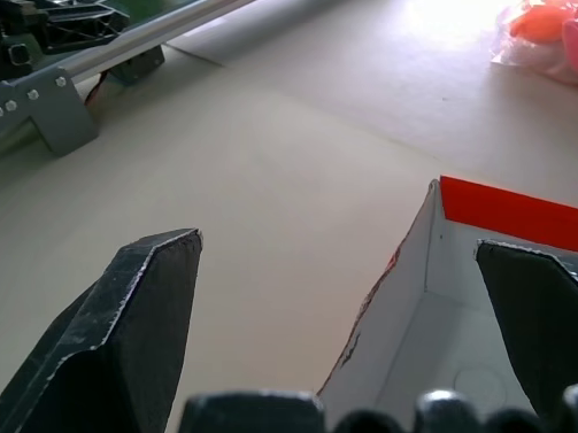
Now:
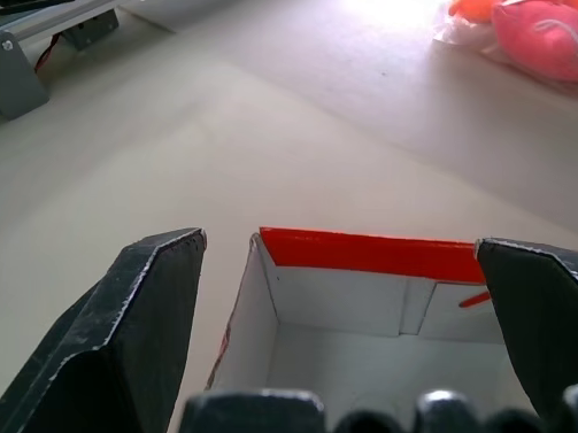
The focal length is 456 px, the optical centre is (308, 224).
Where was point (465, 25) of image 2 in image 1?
[526, 46]
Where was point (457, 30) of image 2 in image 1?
[518, 51]
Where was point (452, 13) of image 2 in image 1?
[513, 33]
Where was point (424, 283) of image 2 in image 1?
hidden
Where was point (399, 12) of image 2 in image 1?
[451, 37]
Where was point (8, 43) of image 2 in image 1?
[61, 79]
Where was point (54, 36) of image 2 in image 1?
[102, 73]
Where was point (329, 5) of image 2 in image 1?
[377, 33]
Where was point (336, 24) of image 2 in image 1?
[386, 51]
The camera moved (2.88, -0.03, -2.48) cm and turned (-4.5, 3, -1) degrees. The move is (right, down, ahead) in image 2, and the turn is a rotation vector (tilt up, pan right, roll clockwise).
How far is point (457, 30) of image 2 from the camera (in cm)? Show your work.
In image 1: (518, 51)
Lens distortion: small
Corrected for the turn = (518, 51) rotated by (4.5, -3, 1) degrees = (499, 17)
Parallax in x = 499 - 457 = 42 px
Pixels from centre = 499 - 308 = 191 px
Depth = (focal length * move right - pixels from centre * move ahead) / parallax = (456 * 2.88 - 191 * (-2.48)) / 42 = (1313.28 - (-473.68)) / 42 = 1786.96 / 42 = 42.5 cm
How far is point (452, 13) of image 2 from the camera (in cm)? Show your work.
In image 1: (513, 33)
Lens distortion: small
Corrected for the turn = (513, 33) rotated by (4.5, -3, 1) degrees = (495, -2)
Parallax in x = 495 - 452 = 43 px
Pixels from centre = 495 - 308 = 187 px
Depth = (focal length * move right - pixels from centre * move ahead) / parallax = (456 * 2.88 - 187 * (-2.48)) / 43 = (1313.28 - (-463.76)) / 43 = 1777.04 / 43 = 41.3 cm
